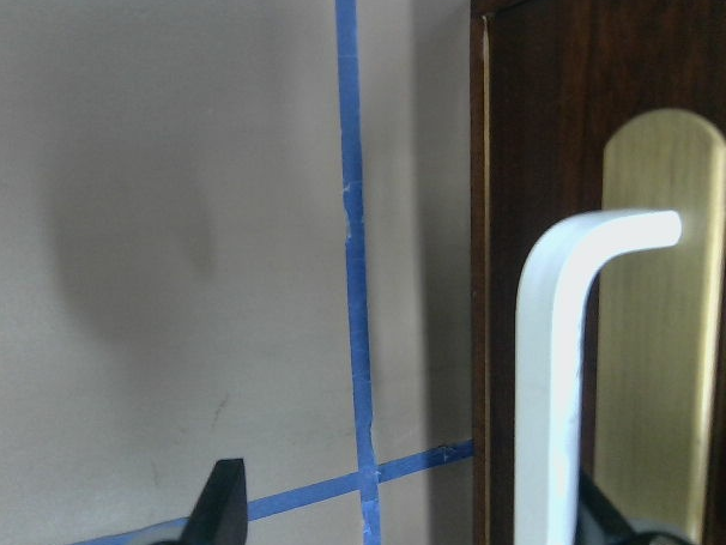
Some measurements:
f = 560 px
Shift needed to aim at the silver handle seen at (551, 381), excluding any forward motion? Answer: Needs 36 millimeters right and 36 millimeters up to point at the silver handle seen at (551, 381).
